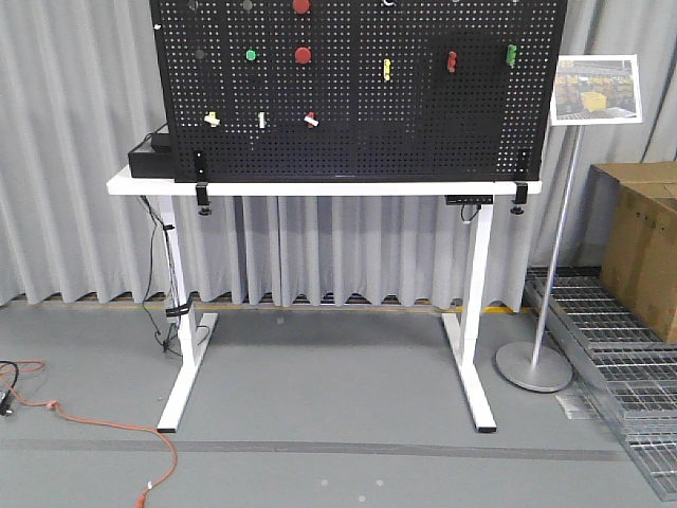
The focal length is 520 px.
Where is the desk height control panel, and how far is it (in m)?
(459, 198), 1.398 m
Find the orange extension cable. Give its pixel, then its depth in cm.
(54, 404), 187.3 cm
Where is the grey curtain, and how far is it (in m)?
(77, 76), 2.053 m
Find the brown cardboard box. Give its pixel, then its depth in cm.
(628, 221), 194.6 cm
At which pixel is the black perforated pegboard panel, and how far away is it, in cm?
(272, 91), 132.0 cm
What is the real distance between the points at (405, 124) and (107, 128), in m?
1.35
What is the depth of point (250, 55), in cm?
128.1
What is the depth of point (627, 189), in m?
1.99
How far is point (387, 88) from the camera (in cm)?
131.2
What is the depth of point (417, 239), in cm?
221.5
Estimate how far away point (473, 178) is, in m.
1.42
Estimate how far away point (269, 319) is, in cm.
235.0
